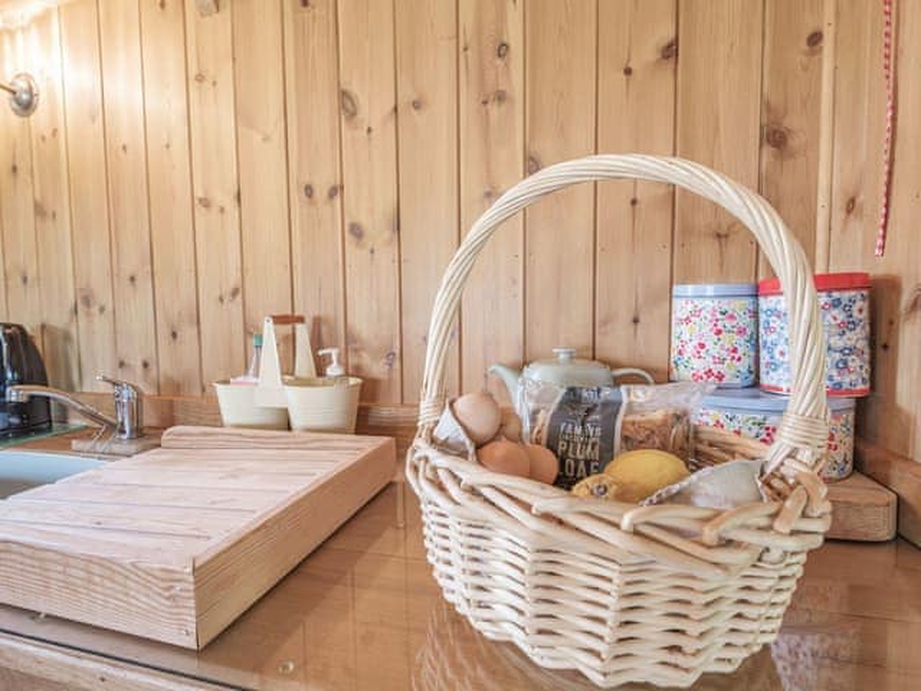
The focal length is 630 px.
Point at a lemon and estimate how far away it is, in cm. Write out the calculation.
Pixel: (643, 472)
Edges: (610, 478), (684, 465)
Span in the image = sqrt((684 - 610)^2 + (478 - 465)^2) = 75 px
Real span ≈ 6.4 cm
Distance = focal length * real span / span in the image = 630 * 6.4 / 75 = 53.8 cm
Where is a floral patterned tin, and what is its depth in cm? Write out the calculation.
Pixel: (767, 419)
Edges: (704, 402), (852, 442)
Span in the image = sqrt((852 - 704)^2 + (442 - 402)^2) = 153 px
Real span ≈ 18.5 cm
Distance = focal length * real span / span in the image = 630 * 18.5 / 153 = 76.2 cm
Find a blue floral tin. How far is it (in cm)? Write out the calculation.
Pixel: (836, 334)
Edges: (761, 344), (868, 326)
Span in the image = sqrt((868 - 761)^2 + (344 - 326)^2) = 109 px
Real span ≈ 12.8 cm
Distance = focal length * real span / span in the image = 630 * 12.8 / 109 = 74.0 cm
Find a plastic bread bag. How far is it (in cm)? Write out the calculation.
Pixel: (608, 422)
Edges: (523, 428), (691, 416)
Span in the image = sqrt((691 - 523)^2 + (428 - 416)^2) = 168 px
Real span ≈ 17.1 cm
Distance = focal length * real span / span in the image = 630 * 17.1 / 168 = 64.1 cm
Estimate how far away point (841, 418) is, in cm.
75.4
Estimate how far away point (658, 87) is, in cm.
91.6
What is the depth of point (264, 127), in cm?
111.5
